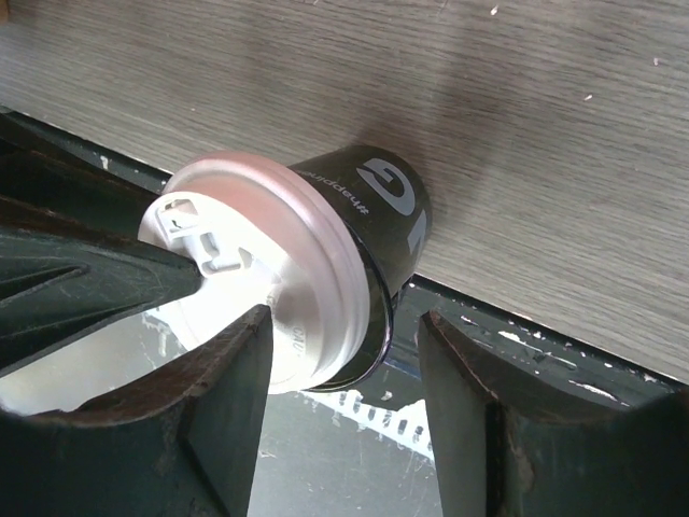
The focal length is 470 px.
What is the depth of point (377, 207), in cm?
17.2
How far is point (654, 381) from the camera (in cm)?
22.1
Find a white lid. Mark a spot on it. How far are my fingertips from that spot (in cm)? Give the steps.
Where the fingertips would meet: pixel (344, 321), depth: about 14.9 cm
White lid: pixel (240, 215), depth: about 13.4 cm
Forward = object depth - fingertip depth = 13.4 - 14.9 = -1.5 cm
Right of the fingertips: about -3.0 cm
Down from the fingertips: about -3.2 cm
Total distance = sqrt(forward^2 + right^2 + down^2) = sqrt((-1.5)^2 + (-3.0)^2 + (-3.2)^2) = 4.6 cm
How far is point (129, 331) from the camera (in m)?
0.40
